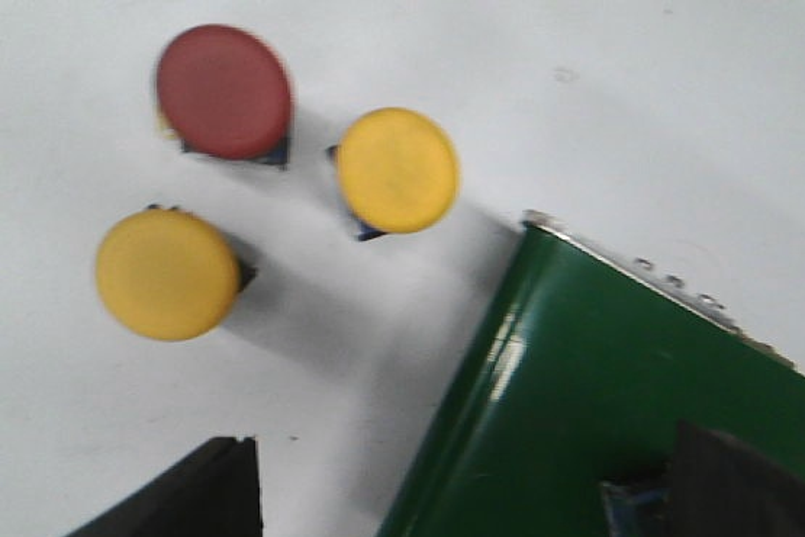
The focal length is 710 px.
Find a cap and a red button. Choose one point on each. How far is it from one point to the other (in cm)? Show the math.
Cap: pixel (395, 158), depth ≈ 21.8 cm
Red button: pixel (224, 87), depth ≈ 20.7 cm
Gap across the image ≈ 5.1 cm
Depth gap = 21.8 - 20.7 = 1.1 cm
Total distance = √(gap across the image² + depth gap²) = √(5.1² + 1.1²) = 5.2 cm
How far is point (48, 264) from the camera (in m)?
0.27
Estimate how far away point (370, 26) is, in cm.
28.4
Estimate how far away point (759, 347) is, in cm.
26.3
